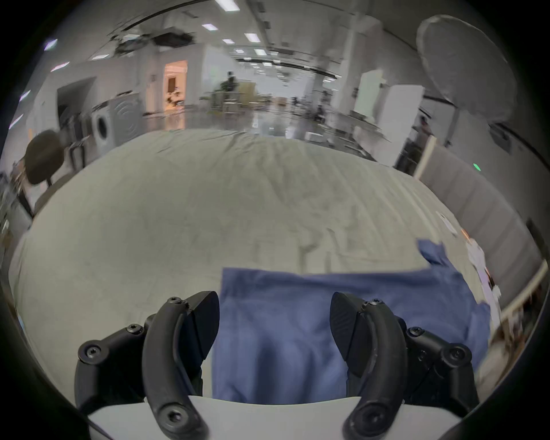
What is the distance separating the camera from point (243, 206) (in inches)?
11.81

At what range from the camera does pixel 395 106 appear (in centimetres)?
202.3

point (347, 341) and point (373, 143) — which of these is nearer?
point (347, 341)

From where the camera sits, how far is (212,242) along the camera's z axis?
0.749 feet

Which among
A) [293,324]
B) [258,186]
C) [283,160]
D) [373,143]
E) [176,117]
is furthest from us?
[176,117]

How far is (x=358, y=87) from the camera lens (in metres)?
3.741

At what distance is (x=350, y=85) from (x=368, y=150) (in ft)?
10.029

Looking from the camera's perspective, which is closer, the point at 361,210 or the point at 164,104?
the point at 361,210

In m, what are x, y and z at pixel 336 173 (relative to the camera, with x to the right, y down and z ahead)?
(0.204, -0.159, 0.509)

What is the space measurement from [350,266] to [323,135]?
155.90 inches

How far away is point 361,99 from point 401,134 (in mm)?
1934

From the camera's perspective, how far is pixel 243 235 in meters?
0.248

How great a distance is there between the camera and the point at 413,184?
0.715 m

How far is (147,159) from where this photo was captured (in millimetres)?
393

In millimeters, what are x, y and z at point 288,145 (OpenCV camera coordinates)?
(53, -311, 633)

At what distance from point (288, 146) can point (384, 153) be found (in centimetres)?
290.3

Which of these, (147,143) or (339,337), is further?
(147,143)

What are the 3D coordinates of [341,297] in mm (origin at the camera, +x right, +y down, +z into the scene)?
(43, 50, 93)

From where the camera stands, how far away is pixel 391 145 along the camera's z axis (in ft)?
7.367

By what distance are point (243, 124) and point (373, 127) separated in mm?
2747

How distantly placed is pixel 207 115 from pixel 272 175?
4571 millimetres

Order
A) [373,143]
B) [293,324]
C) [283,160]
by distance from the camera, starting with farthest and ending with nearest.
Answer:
[373,143]
[283,160]
[293,324]

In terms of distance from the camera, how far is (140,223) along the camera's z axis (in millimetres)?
221
